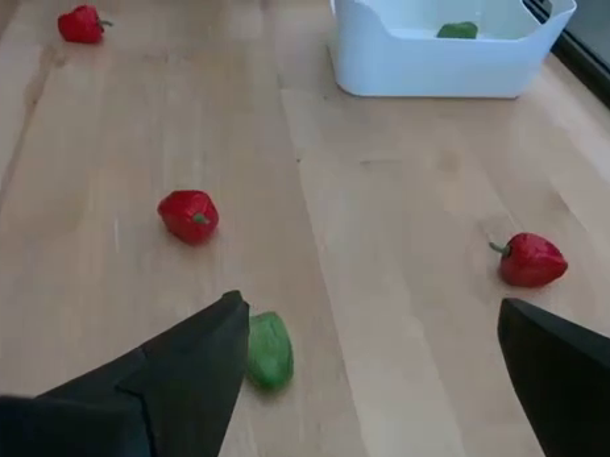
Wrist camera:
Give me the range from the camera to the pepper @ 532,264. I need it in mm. Looks like 246 mm.
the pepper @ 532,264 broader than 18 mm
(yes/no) Yes.
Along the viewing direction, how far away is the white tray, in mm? 341 mm, roughly.
